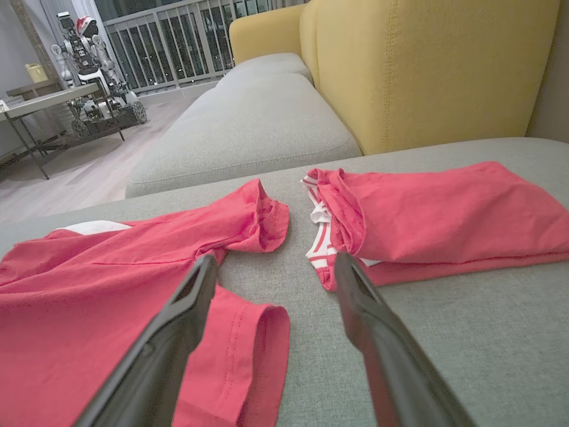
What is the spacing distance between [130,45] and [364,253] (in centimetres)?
450.6

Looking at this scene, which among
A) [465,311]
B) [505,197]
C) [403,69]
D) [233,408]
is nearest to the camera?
[233,408]

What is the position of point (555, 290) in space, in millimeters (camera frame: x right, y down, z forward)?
(197, 55, 210)

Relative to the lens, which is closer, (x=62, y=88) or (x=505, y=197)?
(x=505, y=197)

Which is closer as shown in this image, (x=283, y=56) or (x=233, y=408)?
(x=233, y=408)

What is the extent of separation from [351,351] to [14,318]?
0.855ft

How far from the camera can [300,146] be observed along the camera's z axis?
2.130 feet

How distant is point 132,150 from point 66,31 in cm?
134.9

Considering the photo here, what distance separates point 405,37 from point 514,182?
364 millimetres

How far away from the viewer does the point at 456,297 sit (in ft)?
0.704

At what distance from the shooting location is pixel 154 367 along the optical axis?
0.206 ft

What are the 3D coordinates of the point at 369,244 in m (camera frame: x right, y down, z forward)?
(0.059, 0.022, 0.206)

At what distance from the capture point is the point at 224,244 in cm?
27.2

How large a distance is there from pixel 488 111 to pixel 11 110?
2427 mm

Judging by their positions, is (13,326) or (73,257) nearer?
(13,326)

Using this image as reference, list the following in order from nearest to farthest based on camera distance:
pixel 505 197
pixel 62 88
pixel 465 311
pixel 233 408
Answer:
pixel 233 408 → pixel 465 311 → pixel 505 197 → pixel 62 88

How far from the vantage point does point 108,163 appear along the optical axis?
2.001 m

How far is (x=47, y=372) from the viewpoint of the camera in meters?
0.187

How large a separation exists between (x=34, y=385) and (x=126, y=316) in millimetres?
73

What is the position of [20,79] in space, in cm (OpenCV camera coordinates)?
(-249.1, -127.1, 265.6)

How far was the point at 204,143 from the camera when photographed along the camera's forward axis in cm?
70.5

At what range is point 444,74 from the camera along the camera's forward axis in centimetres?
53.2

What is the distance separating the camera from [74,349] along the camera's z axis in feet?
0.655
